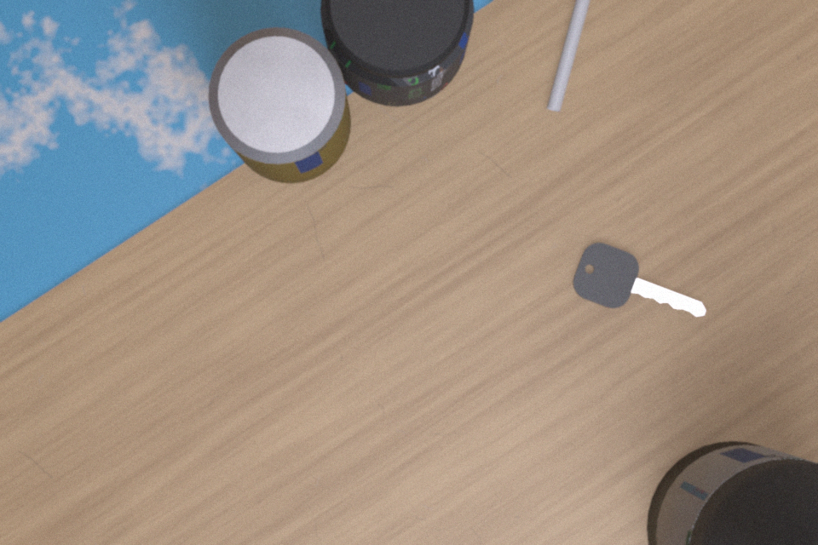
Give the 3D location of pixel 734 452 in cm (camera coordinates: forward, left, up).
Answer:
(99.6, -13.3, -7.3)

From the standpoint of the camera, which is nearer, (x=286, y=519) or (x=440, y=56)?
(x=440, y=56)

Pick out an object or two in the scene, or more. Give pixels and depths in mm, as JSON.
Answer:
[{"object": "can", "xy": [281, 104], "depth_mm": 941}]

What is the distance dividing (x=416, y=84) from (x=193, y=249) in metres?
0.147

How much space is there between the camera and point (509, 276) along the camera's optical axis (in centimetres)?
107.4

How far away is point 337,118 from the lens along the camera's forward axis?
37.17 inches

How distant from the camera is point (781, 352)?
107.4 centimetres

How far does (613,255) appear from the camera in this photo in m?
1.071

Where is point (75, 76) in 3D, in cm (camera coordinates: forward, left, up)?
(107.7, 14.7, 8.7)

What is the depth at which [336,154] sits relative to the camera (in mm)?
1038

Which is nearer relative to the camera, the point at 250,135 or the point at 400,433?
the point at 250,135

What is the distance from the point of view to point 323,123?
94.1 centimetres

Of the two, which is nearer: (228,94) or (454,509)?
(228,94)

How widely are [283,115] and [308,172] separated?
0.084m

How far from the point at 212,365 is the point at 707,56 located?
0.843 ft

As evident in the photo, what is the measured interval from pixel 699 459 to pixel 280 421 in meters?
0.185

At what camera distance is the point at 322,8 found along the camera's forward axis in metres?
0.982

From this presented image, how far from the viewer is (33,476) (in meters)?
1.071
